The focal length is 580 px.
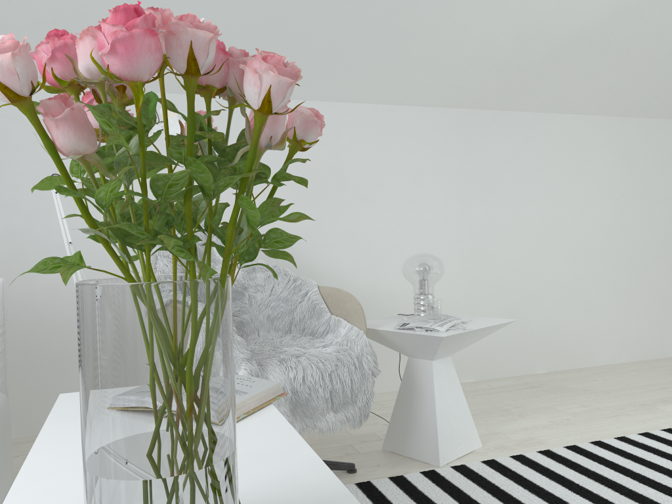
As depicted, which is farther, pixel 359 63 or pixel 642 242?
pixel 642 242

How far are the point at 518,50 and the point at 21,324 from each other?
9.34 feet

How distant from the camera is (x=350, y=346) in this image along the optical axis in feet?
6.93

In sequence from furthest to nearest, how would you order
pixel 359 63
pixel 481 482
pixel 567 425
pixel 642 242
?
1. pixel 642 242
2. pixel 359 63
3. pixel 567 425
4. pixel 481 482

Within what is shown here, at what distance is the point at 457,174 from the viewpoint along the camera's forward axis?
135 inches

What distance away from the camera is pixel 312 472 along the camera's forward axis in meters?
0.87

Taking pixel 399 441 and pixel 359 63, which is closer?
pixel 399 441

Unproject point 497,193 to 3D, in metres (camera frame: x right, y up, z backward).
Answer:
(0.98, 0.35, -3.53)

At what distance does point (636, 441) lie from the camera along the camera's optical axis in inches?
93.9

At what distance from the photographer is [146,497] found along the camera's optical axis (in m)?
0.56

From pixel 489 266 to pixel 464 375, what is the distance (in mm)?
665

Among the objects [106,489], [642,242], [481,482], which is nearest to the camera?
[106,489]

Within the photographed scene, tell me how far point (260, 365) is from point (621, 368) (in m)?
2.77

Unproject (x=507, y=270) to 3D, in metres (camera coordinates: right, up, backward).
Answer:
(1.05, -0.11, -3.55)

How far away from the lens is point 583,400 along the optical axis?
9.84 feet

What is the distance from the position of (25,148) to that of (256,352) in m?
1.60

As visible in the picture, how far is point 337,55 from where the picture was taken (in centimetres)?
290

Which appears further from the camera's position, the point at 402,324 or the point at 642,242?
the point at 642,242

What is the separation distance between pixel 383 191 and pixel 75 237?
1.61 m

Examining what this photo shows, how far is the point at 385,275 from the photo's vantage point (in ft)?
10.8

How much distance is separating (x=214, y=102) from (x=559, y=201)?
219 cm

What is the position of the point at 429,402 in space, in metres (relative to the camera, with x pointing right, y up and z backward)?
(0.36, -0.59, -2.26)

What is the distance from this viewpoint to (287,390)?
181 cm
